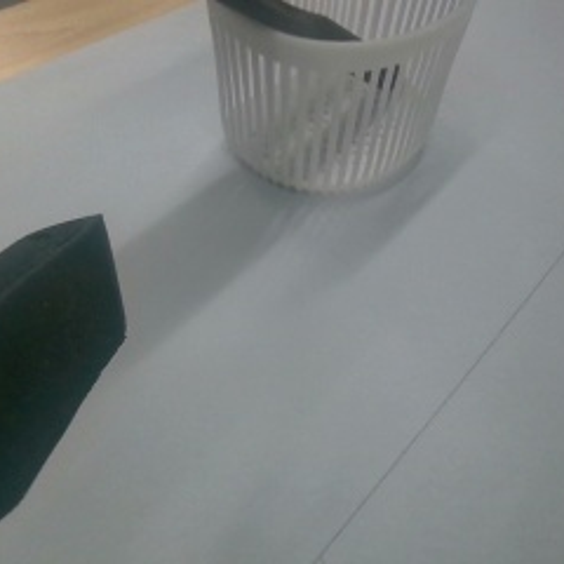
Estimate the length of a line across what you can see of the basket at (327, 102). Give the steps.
Actual size ≈ 10.9 cm
Opposite edges: (219, 96), (440, 96)
Size in pixels = 440 - 219 = 221 px
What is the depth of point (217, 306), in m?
0.230
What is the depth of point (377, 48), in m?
0.193
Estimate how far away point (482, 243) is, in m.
0.270
